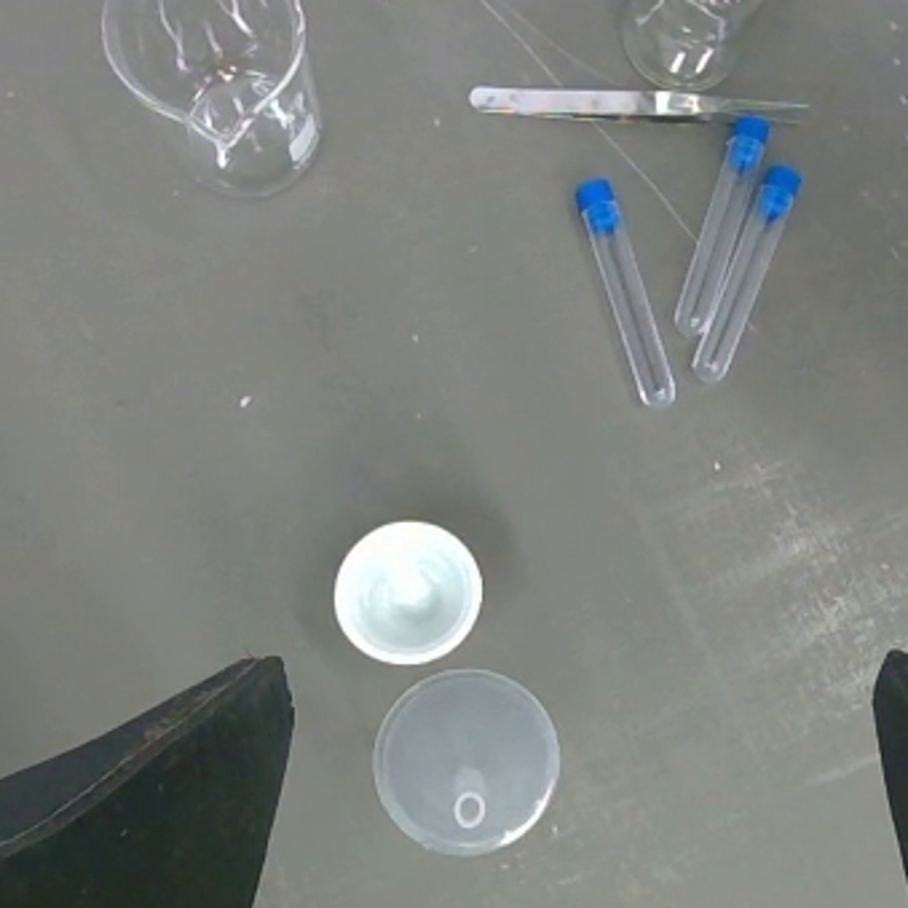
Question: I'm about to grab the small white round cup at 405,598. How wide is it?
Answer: I'd say 45 mm.

